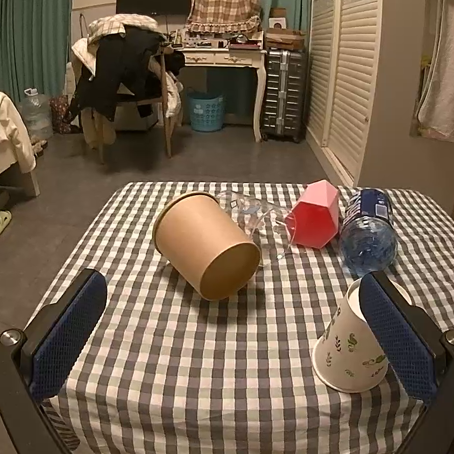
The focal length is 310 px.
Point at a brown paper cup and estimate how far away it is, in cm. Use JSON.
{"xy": [205, 243], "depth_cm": 28.0}
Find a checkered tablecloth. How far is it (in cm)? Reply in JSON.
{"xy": [223, 367], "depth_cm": 22.9}
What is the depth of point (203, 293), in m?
0.279
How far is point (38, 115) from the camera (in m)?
2.226
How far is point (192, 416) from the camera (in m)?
0.187
